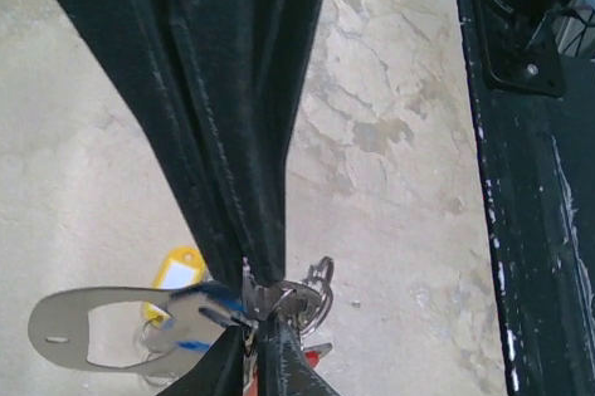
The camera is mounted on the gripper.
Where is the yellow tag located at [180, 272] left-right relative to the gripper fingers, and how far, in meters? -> 0.051 left
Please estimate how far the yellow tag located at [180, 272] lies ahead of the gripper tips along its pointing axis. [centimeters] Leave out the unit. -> 10.6
